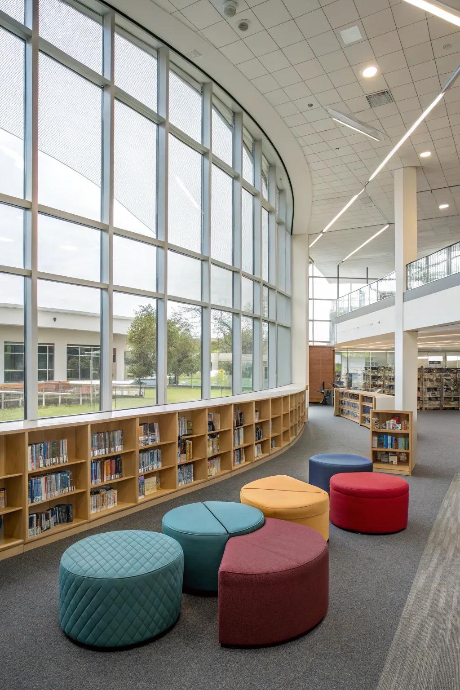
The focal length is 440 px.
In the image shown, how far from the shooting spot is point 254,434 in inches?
302

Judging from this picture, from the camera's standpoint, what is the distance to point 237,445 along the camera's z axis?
23.6 feet

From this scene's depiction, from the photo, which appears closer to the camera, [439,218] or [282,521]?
[282,521]

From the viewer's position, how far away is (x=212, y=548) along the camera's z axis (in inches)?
128

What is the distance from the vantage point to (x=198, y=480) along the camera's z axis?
6.24 m

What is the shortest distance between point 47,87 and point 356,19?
4.21 metres

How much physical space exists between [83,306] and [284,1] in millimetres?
4738

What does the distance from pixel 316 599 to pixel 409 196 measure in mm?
9934

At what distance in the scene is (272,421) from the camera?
905 cm

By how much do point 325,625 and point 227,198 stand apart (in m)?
7.71

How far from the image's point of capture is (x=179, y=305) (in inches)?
287

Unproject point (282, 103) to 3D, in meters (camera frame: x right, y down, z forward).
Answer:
(0.97, -4.48, 8.16)

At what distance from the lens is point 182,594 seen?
11.0 ft

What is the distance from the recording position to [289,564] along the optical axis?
2.79 m

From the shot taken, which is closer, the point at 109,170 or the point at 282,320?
the point at 109,170

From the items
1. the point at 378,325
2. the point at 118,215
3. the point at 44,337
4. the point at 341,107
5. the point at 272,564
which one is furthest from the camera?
the point at 378,325

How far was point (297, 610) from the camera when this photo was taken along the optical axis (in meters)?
2.76

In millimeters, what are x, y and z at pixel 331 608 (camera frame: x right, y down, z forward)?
(730, 1888, 3158)

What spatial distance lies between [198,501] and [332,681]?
3.36 m

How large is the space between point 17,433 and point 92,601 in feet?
6.19

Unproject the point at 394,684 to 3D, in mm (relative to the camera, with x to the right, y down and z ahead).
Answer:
(897, 1857, 2404)

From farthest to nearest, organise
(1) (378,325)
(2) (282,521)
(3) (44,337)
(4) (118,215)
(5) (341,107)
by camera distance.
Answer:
1. (1) (378,325)
2. (5) (341,107)
3. (4) (118,215)
4. (3) (44,337)
5. (2) (282,521)

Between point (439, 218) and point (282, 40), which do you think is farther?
point (439, 218)
